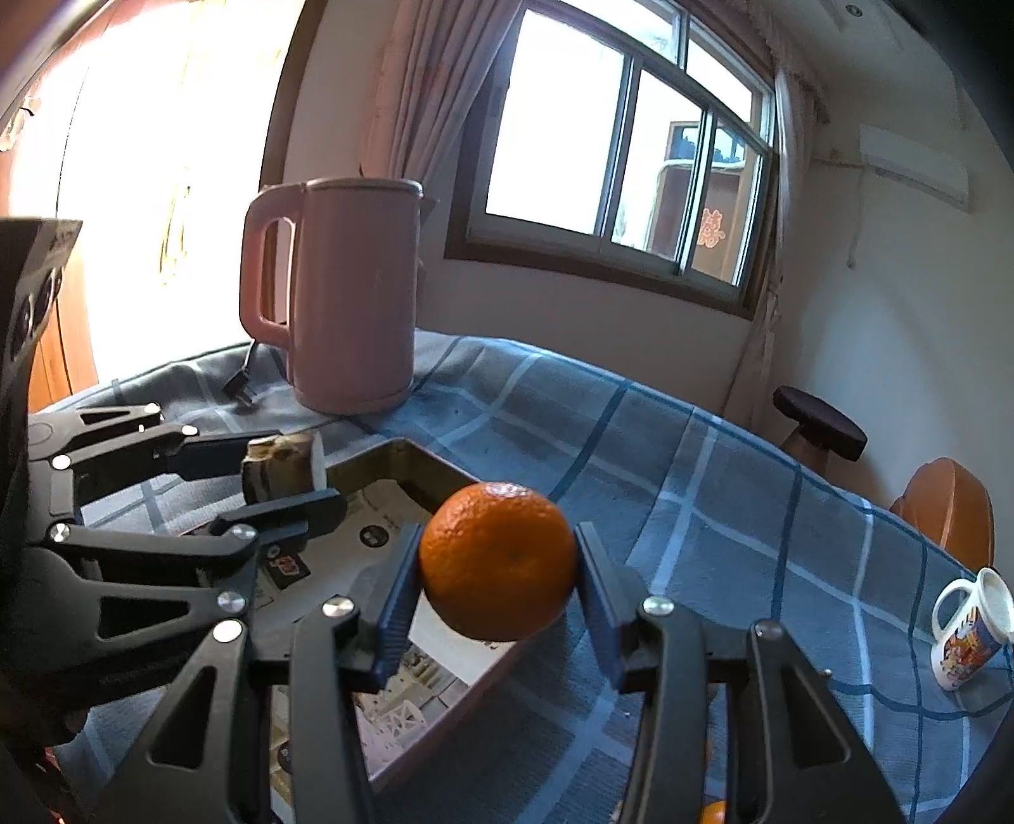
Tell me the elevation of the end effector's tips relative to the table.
The tips are 8.7 cm up.
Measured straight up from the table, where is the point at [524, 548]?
It's 11.0 cm up.
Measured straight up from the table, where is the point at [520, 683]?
It's 0.0 cm up.
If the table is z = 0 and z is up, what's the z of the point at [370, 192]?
Its height is 20.6 cm.
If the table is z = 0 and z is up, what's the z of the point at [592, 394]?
It's 4.4 cm up.
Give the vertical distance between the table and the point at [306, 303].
Its height is 10.0 cm.
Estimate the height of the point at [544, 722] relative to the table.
It's 0.0 cm up.
